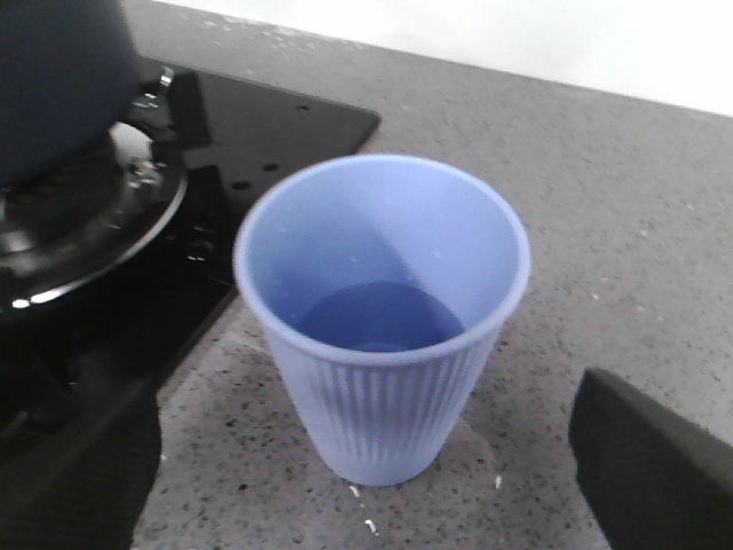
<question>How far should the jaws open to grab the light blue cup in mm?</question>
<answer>76 mm.</answer>
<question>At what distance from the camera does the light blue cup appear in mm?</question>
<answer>203 mm.</answer>
